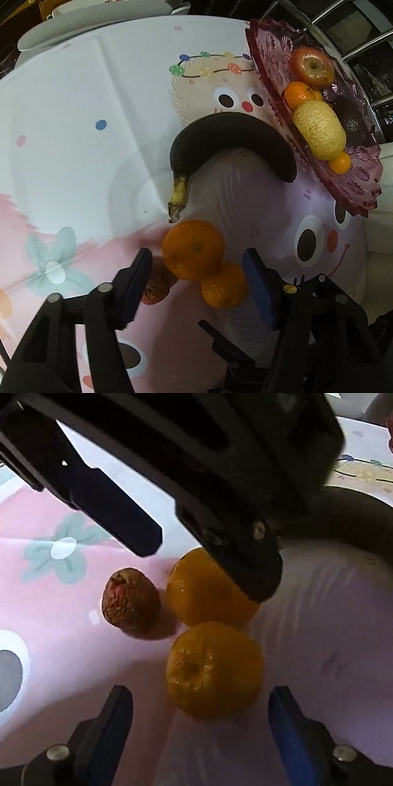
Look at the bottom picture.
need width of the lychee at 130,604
roughly 33 mm

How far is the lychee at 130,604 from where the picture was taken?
Its depth is about 150 mm.

